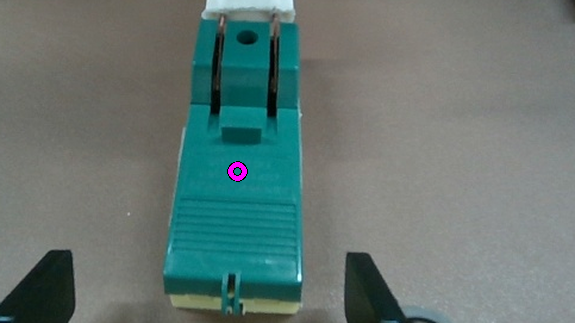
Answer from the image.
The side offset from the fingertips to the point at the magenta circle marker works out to 10 millimetres to the right.
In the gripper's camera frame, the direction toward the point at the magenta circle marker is up.
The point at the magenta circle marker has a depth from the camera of 159 millimetres.
